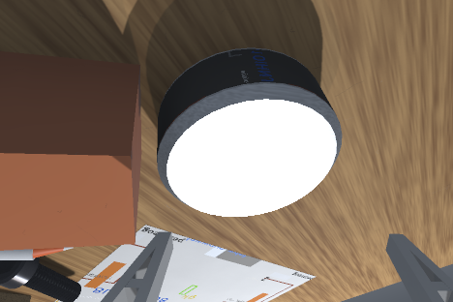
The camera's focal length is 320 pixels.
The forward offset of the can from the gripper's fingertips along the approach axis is 3.5 cm.
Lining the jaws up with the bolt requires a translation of 15.3 cm left and 9.8 cm down.
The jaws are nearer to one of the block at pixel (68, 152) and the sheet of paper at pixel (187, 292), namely the block.
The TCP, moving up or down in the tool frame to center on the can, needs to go 2.4 cm up.
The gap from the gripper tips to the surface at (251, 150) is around 4.3 cm.
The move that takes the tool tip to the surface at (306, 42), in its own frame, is 1.5 cm right, 5.6 cm up and 6.6 cm forward.
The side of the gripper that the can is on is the left.
